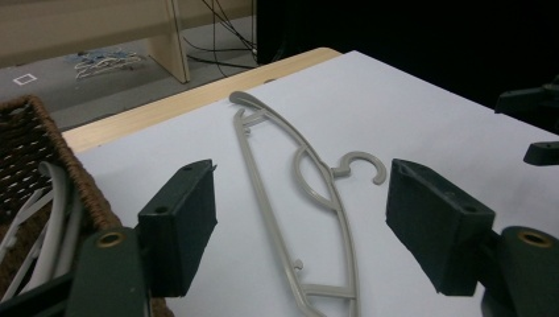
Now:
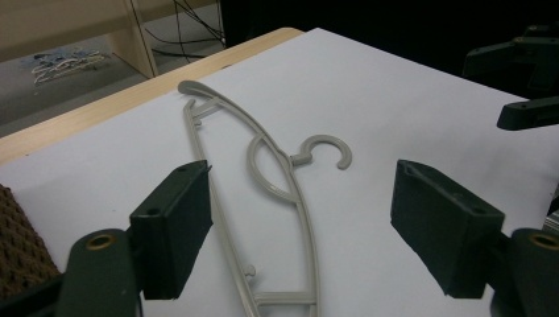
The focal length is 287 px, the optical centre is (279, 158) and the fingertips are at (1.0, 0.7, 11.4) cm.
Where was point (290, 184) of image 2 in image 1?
[331, 193]
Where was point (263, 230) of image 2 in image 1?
[307, 231]
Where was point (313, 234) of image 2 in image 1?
[352, 239]
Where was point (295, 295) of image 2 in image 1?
[337, 289]
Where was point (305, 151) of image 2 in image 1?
[344, 164]
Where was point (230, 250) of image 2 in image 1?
[280, 245]
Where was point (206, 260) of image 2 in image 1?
[256, 253]
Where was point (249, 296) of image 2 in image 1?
[298, 285]
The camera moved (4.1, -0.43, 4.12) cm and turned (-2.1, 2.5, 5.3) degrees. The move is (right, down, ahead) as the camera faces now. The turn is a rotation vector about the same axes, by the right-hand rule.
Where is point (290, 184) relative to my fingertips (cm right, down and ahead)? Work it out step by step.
In image 1: (331, 193)
Lens distortion: small
With the camera's turn undone = (331, 193) rotated by (2.1, -2.5, -5.3) degrees = (321, 178)
Disparity in x = 321 − 290 = 31 px
Pixels from centre = 321 − 279 = 42 px
Depth = (focal length × move right − pixels from centre × move ahead) ÷ disparity = (287 × 4.1 − 42 × 4.12) ÷ 31 = (1176.7 − 173.04) ÷ 31 = 1003.66 ÷ 31 = 32.4 cm
Right of the camera = (x − centre x) × depth ÷ focal length = (290 − 279) × 32.4 ÷ 287 = 1.2 cm
Down from the camera = (y − centre y) × depth ÷ focal length = (184 − 158) × 32.4 ÷ 287 = 2.9 cm
From the fingertips = (right, down, depth) − fingertips = (1.2, 2.9, 32.4) − (1.0, 0.7, 11.4) = (0.2, 2.2, 21.0) cm
Between the fingers? no
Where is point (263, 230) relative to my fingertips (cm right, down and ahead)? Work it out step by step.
In image 1: (307, 231)
Lens distortion: small
With the camera's turn undone = (307, 231) rotated by (2.1, -2.5, -5.3) degrees = (300, 217)
Disparity in x = 300 − 263 = 37 px
Pixels from centre = 300 − 279 = 21 px
Depth = (focal length × move right − pixels from centre × move ahead) ÷ disparity = (287 × 4.1 − 21 × 4.12) ÷ 37 = (1176.7 − 86.52) ÷ 37 = 1090.18 ÷ 37 = 29.5 cm
Right of the camera = (x − centre x) × depth ÷ focal length = (263 − 279) × 29.5 ÷ 287 = -1.6 cm
Down from the camera = (y − centre y) × depth ÷ focal length = (230 − 158) × 29.5 ÷ 287 = 7.4 cm
From the fingertips = (right, down, depth) − fingertips = (-1.6, 7.4, 29.5) − (1.0, 0.7, 11.4) = (-2.6, 6.7, 18.1) cm
Between the fingers? no
